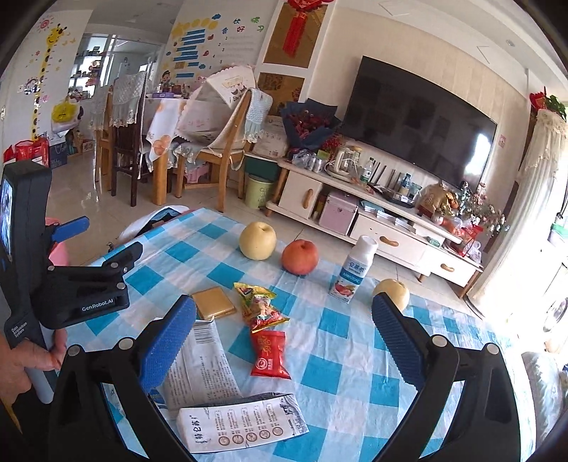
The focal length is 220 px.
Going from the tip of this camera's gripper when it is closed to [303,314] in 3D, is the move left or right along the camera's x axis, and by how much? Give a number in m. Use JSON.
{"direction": "right", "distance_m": 0.030}

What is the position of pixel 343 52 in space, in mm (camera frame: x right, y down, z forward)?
(460, -1451, 1241)

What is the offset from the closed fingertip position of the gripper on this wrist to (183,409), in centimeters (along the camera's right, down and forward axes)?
(-10.6, 14.2, 2.2)

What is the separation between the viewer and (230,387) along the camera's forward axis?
21.5 cm

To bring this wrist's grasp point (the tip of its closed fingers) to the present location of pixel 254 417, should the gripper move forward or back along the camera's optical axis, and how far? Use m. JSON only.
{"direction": "forward", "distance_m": 0.040}

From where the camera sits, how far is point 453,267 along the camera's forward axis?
1289 millimetres

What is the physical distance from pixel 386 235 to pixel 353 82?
3.939 ft

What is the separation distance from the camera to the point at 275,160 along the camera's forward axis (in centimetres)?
152.7

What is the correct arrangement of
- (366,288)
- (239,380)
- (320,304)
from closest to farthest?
(239,380) → (320,304) → (366,288)

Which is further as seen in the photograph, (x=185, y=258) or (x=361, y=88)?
(x=361, y=88)

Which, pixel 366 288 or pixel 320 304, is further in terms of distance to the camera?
pixel 366 288

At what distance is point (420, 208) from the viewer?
1438 millimetres

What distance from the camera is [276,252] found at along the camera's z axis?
0.515 meters

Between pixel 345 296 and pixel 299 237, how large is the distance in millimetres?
1127

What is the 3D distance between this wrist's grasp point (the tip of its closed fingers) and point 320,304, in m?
0.298

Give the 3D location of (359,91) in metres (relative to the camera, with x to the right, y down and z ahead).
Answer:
(0.544, -1.065, 1.300)

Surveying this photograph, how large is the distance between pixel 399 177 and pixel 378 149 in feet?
0.894

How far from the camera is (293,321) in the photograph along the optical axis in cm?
35.1

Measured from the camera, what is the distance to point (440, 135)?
1.207 m

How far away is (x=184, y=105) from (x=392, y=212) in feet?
5.257

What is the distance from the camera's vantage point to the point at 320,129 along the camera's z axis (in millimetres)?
1357

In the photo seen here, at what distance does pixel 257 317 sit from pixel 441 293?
5.585 feet

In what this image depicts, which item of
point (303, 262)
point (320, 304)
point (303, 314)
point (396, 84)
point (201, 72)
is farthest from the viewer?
point (201, 72)

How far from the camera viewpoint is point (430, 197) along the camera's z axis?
1398 mm

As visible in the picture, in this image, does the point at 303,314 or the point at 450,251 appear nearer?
the point at 303,314

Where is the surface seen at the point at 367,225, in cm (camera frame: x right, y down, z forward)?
(55.4, -6.9, 141.4)

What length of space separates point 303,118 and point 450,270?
1.573 meters
